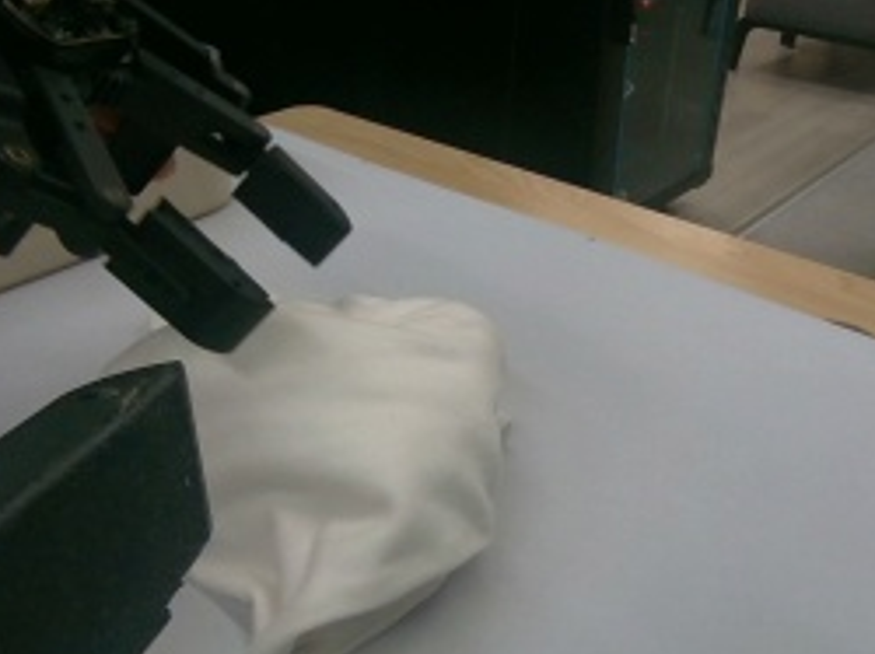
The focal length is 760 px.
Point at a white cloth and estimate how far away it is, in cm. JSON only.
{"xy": [348, 407], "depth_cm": 22.7}
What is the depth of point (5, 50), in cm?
19.7
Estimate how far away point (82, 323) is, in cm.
38.0
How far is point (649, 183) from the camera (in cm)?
200.3
